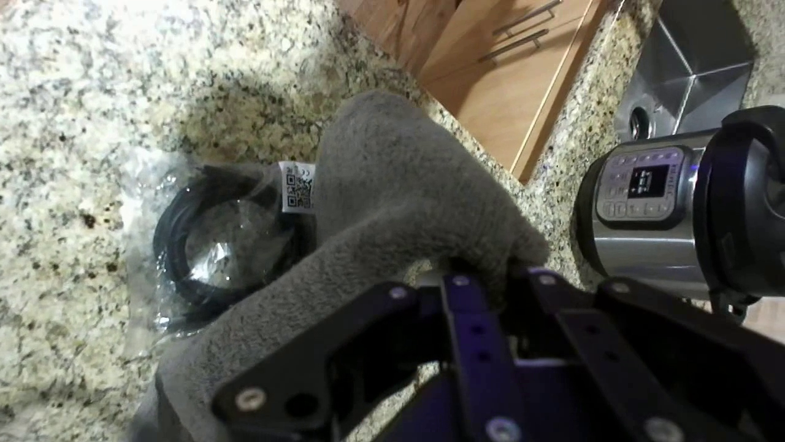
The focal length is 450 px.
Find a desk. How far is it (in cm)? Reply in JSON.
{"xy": [67, 245], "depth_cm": 36.0}
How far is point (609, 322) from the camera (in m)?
0.102
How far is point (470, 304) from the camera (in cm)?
11.4
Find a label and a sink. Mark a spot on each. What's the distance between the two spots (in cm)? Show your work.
Label: at (299, 186), depth ≈ 43.2 cm
Sink: at (715, 99), depth ≈ 114.3 cm
Offset in the image plane ≈ 94.6 cm
Depth offset = 114.3 − 43.2 = 71.1 cm
Distance = √(offset in the image plane² + depth offset²) = √(94.6² + 71.1²) = 118.3 cm
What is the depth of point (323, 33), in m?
0.475
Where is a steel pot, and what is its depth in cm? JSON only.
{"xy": [641, 255], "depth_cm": 61.1}
